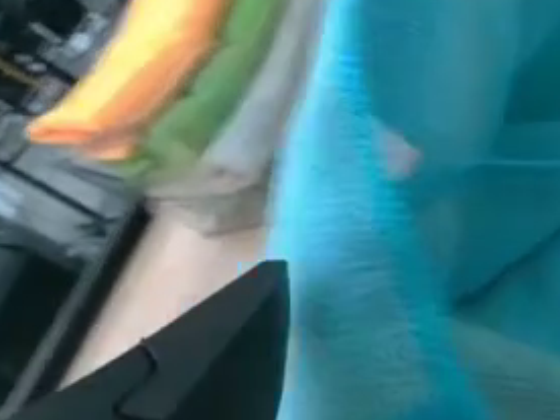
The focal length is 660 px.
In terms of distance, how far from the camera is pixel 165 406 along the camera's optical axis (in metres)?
0.064

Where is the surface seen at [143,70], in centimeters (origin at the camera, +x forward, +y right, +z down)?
(35.5, -7.0, -7.4)

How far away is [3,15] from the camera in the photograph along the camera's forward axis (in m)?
2.764

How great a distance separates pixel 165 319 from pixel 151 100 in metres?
0.150

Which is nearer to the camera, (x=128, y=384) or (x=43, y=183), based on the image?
(x=128, y=384)

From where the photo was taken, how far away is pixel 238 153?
13.73 inches

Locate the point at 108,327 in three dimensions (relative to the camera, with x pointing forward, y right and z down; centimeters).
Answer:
(49.6, -12.0, 8.3)

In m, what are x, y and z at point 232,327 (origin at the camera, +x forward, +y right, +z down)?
(0.081, -0.005, 0.014)

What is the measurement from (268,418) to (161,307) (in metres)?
0.361

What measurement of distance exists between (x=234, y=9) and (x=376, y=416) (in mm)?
305

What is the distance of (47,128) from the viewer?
14.35 inches

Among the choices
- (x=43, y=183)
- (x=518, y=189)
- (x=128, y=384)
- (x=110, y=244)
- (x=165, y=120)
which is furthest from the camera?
(x=43, y=183)

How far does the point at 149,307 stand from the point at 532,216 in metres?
0.335

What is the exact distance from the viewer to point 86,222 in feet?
11.006

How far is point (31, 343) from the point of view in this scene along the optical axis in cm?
239.8

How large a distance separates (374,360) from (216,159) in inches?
9.70

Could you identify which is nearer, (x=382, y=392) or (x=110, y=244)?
(x=382, y=392)

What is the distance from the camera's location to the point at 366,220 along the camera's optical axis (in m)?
0.117

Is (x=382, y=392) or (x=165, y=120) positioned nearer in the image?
(x=382, y=392)

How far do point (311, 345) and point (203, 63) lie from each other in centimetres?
27.0

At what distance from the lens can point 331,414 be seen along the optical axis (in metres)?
0.114

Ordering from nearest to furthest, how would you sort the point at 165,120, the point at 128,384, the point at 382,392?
the point at 128,384 → the point at 382,392 → the point at 165,120

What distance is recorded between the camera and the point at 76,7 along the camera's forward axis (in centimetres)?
529.3
